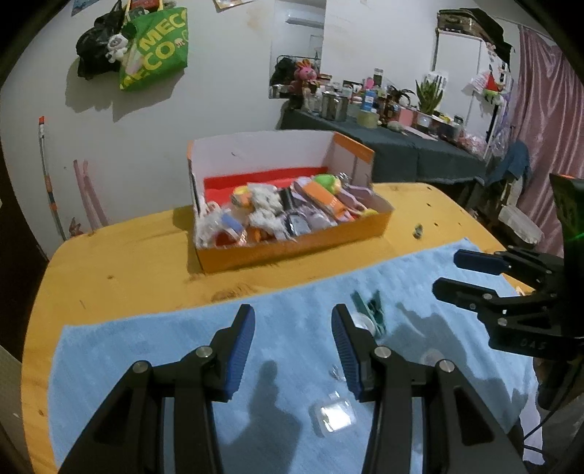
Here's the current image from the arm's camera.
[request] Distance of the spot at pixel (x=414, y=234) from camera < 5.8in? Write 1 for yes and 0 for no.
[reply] 0
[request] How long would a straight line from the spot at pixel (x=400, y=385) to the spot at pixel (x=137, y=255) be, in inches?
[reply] Roughly 13.8in in a straight line.
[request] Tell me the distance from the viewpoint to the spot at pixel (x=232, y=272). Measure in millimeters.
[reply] 272mm or so.
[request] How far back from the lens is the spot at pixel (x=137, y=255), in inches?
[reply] The camera is 11.0in from the spot at pixel (x=137, y=255).
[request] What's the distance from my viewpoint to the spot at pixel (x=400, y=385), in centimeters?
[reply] Approximately 5.7cm.
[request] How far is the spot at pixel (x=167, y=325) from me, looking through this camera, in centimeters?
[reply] The depth is 20.4cm.
